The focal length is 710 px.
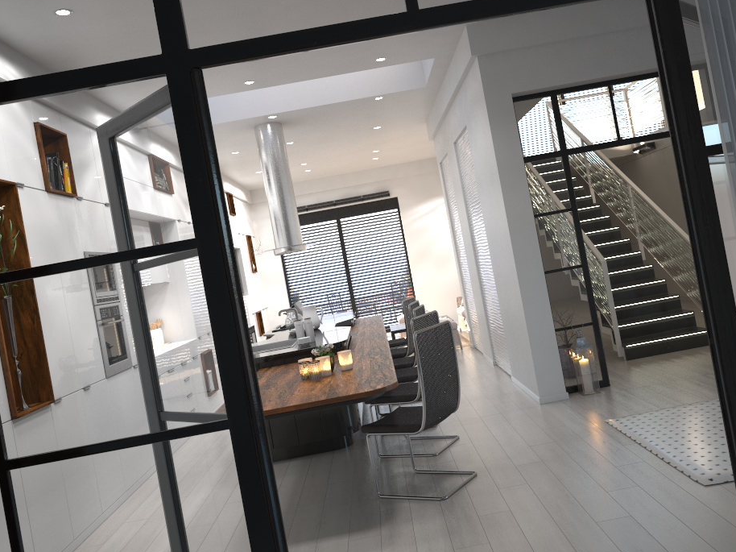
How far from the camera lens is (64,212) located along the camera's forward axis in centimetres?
201

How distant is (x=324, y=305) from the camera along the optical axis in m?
14.8

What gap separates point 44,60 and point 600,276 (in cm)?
654

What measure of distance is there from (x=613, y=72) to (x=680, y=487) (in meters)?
3.77

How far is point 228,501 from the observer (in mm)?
2025

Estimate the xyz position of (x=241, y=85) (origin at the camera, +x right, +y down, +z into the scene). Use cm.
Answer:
(-120, -181, 677)

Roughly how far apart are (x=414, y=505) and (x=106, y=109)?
3.11 meters

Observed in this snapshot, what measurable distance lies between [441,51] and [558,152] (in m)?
1.52

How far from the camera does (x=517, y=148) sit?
6.16 meters

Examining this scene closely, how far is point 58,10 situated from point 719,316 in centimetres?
205

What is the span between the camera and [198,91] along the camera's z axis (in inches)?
78.1

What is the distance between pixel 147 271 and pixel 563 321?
4990mm

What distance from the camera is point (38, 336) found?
6.62 ft

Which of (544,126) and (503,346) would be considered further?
(503,346)

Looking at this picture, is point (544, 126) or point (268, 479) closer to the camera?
point (268, 479)

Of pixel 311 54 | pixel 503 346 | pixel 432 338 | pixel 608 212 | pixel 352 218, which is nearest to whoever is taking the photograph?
pixel 432 338

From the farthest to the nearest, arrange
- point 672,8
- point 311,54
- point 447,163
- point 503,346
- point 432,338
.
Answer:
point 447,163 → point 503,346 → point 311,54 → point 432,338 → point 672,8

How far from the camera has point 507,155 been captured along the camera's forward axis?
6164mm

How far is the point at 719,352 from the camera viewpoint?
2.00 metres

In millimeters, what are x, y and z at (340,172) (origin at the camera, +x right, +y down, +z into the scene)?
(-550, -2064, 14128)

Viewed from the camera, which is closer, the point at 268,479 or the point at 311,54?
the point at 268,479

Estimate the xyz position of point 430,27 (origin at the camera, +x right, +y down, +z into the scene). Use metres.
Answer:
(0.18, -0.70, 1.99)

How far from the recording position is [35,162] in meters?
2.01
